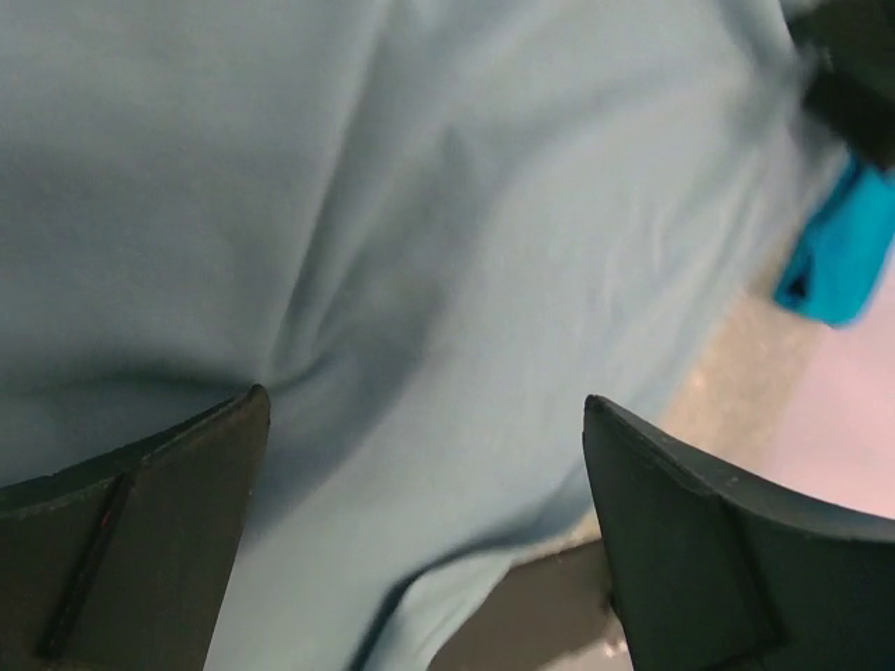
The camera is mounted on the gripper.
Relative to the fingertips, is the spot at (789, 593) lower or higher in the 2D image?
lower
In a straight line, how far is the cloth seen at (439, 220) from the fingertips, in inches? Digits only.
3
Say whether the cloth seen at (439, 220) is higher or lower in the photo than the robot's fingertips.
higher
